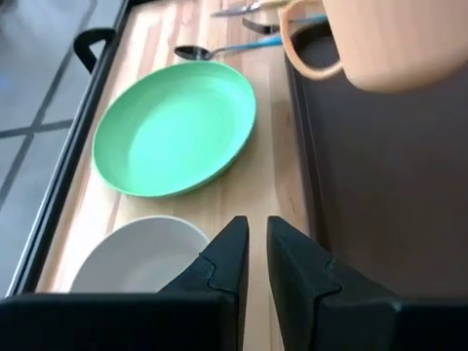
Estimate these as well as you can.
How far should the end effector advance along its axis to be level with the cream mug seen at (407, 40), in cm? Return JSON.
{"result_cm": 9.9}
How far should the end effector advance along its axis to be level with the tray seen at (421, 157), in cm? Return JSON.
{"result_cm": 26.4}
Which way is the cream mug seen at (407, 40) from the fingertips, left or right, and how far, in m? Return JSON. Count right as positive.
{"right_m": 0.090}
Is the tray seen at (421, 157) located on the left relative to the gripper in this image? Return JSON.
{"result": false}
